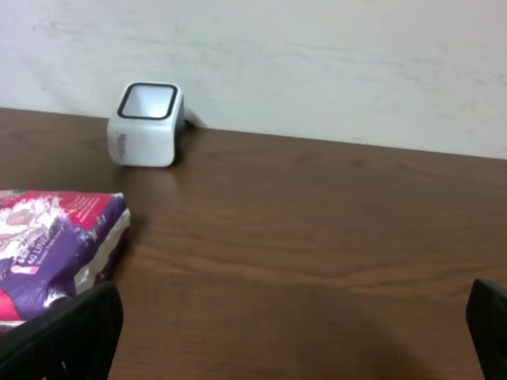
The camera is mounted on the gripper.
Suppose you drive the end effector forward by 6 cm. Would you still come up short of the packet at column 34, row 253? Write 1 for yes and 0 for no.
1
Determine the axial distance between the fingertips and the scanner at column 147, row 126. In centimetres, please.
36.8 cm
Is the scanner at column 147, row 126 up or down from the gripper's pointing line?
Down
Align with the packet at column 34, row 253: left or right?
Left
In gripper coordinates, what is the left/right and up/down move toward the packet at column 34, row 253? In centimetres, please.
Left: 18.2 cm; down: 7.1 cm
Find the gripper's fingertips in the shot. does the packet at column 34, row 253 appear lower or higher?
Higher
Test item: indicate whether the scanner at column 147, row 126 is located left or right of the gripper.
Left
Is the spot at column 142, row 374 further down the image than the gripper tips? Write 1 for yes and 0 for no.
1
